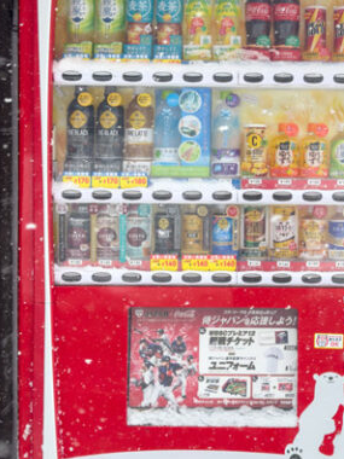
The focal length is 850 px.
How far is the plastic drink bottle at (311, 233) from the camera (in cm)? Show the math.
Endpoints: (314, 206), (312, 261)
Actual size ~ 16.6 cm
Size in pixels = sqrt((314 - 312)**2 + (261 - 206)**2) = 55 px
Distance = focal length * actual size / size in pixels = 850 * 16.6 / 55 = 256.5 cm
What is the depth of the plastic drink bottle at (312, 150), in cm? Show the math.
Endpoints: (314, 122), (314, 178)
Actual size ~ 16.4 cm
Size in pixels = 178 - 122 = 56 px
Distance = focal length * actual size / size in pixels = 850 * 16.4 / 56 = 248.9 cm
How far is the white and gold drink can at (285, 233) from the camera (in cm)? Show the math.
Endpoints: (283, 206), (283, 261)
Actual size ~ 16.6 cm
Size in pixels = 261 - 206 = 55 px
Distance = focal length * actual size / size in pixels = 850 * 16.6 / 55 = 256.5 cm
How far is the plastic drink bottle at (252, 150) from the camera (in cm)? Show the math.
Endpoints: (254, 124), (254, 177)
Actual size ~ 15.6 cm
Size in pixels = 177 - 124 = 53 px
Distance = focal length * actual size / size in pixels = 850 * 15.6 / 53 = 250.2 cm
